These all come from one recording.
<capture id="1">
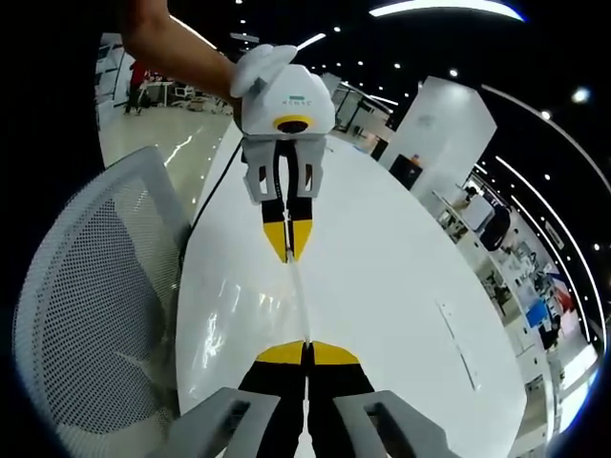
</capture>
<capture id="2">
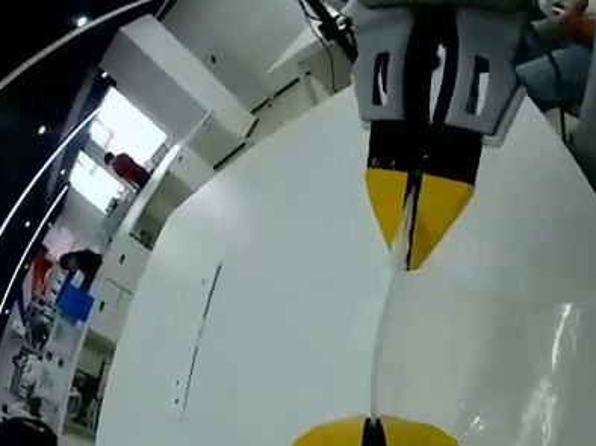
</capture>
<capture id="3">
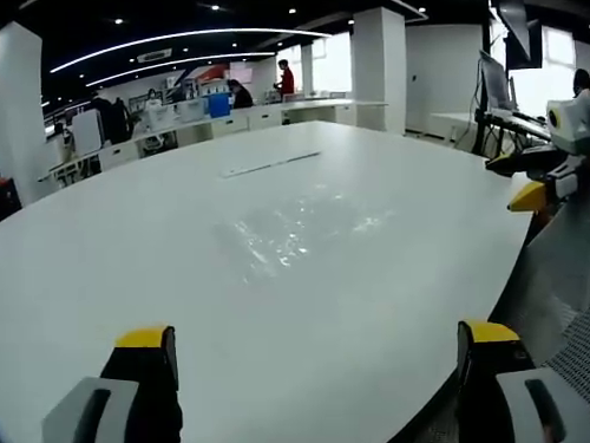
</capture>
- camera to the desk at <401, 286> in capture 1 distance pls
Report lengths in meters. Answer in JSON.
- {"result_m": 0.441}
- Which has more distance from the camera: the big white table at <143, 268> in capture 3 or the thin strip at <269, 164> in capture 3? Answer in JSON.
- {"result": "thin strip"}
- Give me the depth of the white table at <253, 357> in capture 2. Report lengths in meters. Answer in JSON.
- {"result_m": 0.387}
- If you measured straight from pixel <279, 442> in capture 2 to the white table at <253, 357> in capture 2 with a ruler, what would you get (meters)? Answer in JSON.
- {"result_m": 0.125}
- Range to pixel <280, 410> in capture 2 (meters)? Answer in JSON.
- {"result_m": 0.305}
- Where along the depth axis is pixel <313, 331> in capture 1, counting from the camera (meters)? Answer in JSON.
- {"result_m": 0.277}
